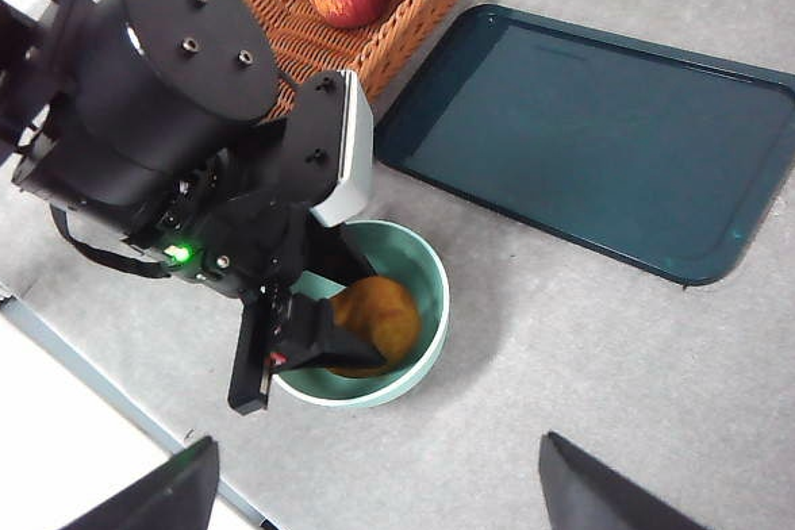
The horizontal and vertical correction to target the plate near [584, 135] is 14.1 centimetres to the right and 3.0 centimetres up.
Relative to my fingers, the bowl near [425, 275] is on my right.
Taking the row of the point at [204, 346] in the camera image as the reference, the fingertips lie below it.
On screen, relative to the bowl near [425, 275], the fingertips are lower.
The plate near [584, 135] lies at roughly 42.0 centimetres from the camera.
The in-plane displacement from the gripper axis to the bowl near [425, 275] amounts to 2.9 centimetres to the right and 4.7 centimetres down.
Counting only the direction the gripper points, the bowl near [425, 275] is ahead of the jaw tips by 25.9 centimetres.
